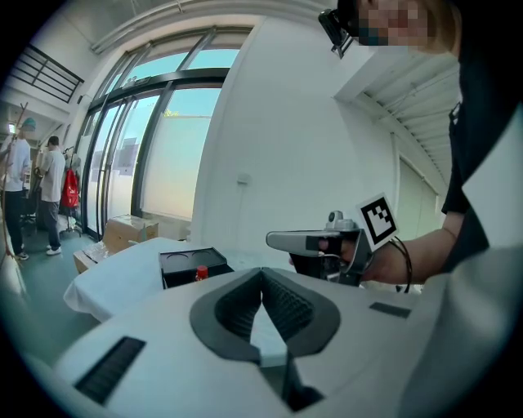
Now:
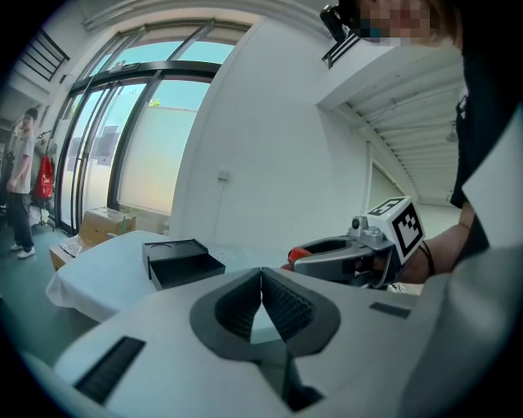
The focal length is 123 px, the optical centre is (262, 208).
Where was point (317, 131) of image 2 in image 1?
[337, 125]
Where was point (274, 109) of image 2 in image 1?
[290, 106]
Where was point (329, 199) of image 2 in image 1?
[356, 198]
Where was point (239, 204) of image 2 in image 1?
[259, 208]
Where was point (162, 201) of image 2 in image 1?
[182, 207]
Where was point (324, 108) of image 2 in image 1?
[342, 101]
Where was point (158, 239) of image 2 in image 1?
[175, 248]
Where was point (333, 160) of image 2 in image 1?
[357, 155]
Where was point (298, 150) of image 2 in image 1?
[319, 147]
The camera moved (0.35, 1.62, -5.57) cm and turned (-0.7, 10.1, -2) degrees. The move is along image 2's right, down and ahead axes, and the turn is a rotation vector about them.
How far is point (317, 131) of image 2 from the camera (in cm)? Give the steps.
In image 1: (337, 125)
Lens distortion: too large to triangulate
Depth by eye ≈ 119.6 cm
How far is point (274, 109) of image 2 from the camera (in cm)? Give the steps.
In image 1: (290, 106)
Lens distortion: too large to triangulate
Depth by eye ≈ 104.6 cm
